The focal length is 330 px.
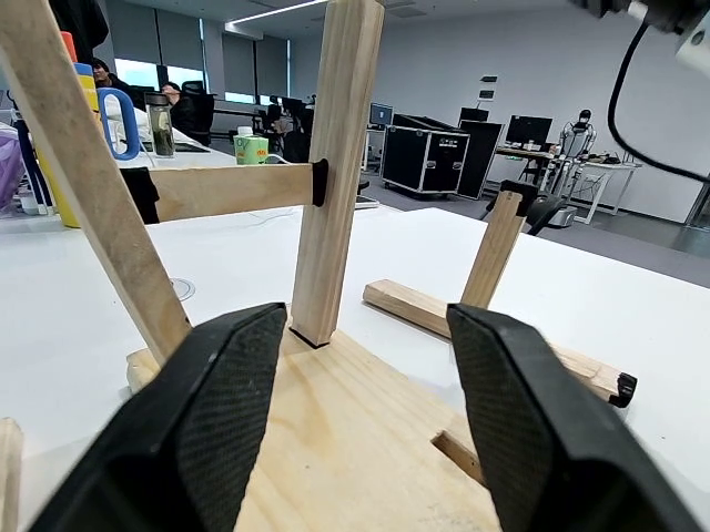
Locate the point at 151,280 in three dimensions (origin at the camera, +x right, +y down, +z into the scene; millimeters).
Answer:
(-98, -4, 158)

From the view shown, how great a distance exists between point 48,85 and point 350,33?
0.15m

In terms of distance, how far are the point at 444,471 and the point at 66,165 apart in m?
0.21

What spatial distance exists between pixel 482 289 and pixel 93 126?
24.4 cm

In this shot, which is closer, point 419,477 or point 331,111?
point 419,477

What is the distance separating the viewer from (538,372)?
0.06 m

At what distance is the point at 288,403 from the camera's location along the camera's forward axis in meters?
0.20

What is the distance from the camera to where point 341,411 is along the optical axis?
0.19 meters

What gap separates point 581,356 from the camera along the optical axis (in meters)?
0.28

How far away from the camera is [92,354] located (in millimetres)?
247

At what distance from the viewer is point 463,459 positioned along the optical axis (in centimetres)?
17.9

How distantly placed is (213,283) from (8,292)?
179 millimetres

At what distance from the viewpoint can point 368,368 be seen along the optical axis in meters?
0.23

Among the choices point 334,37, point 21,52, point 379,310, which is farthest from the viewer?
point 379,310

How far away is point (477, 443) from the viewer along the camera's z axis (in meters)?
0.08

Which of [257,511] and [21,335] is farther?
[21,335]

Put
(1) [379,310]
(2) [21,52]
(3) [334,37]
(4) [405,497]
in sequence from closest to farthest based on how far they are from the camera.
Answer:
(2) [21,52], (4) [405,497], (3) [334,37], (1) [379,310]

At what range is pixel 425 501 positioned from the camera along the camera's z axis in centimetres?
15.3

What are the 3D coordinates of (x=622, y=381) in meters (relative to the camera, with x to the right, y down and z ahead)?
(0.193, 0.068, 0.249)

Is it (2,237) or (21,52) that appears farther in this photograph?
(2,237)

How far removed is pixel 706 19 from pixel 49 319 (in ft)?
1.61

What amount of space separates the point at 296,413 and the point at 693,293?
0.58m

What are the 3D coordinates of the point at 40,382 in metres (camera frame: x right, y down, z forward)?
(-0.209, 0.061, 0.217)
